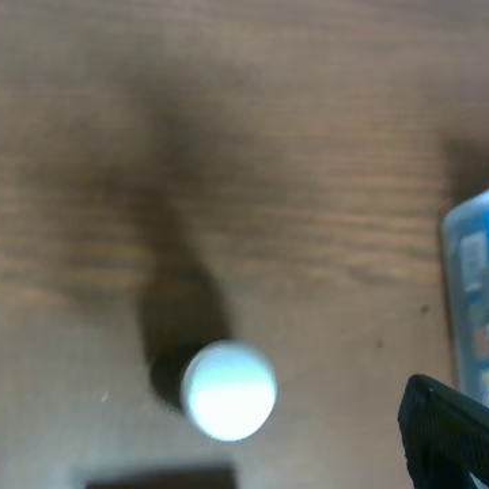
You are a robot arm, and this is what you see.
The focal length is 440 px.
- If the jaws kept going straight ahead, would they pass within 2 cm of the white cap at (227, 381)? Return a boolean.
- false
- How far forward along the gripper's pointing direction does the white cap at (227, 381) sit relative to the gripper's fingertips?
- I'd say 4 cm.
